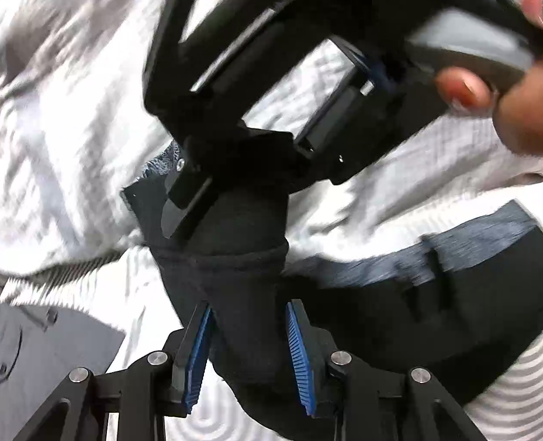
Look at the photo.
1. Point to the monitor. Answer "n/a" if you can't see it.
n/a
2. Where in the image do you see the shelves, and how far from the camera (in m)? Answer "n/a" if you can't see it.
n/a
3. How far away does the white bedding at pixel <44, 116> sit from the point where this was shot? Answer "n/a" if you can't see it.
0.245 metres
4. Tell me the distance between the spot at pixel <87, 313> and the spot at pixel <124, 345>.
0.093 metres
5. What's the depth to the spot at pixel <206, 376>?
0.227 metres
